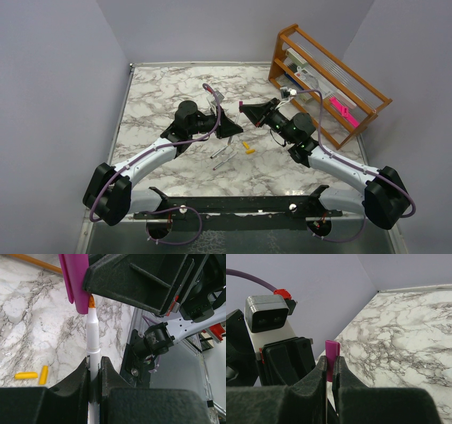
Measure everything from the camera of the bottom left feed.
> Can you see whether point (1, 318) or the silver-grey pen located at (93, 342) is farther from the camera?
Point (1, 318) sits farther back.
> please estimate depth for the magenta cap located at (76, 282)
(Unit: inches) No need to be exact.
Somewhere near 3 in.
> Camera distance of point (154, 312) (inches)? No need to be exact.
5 in.
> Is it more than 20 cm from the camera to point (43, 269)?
yes
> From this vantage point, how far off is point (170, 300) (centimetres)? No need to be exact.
Depth: 13 cm.
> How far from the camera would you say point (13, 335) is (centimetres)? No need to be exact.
The depth is 32 cm.
